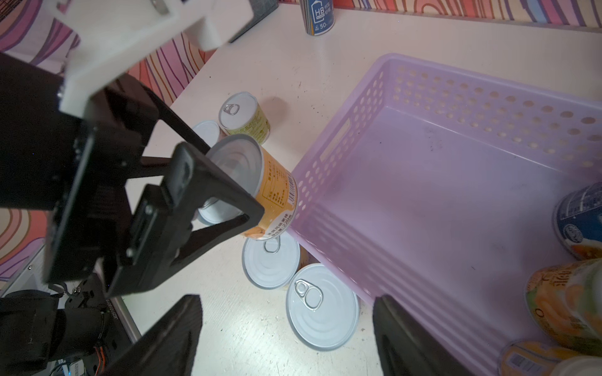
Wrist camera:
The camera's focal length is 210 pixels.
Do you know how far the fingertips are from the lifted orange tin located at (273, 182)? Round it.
Roughly 4 inches

